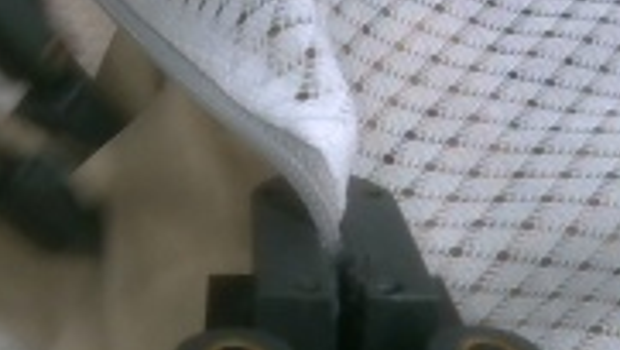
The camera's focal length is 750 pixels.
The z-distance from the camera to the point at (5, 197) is 16.9 cm.
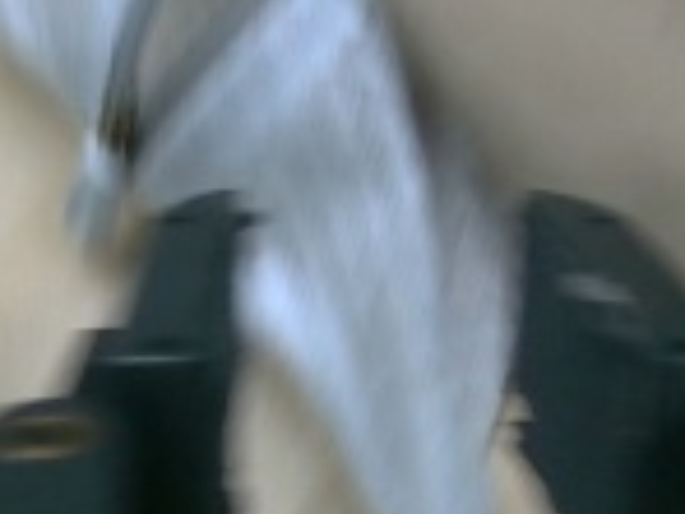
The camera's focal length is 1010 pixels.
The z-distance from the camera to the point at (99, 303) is 16.1 cm.
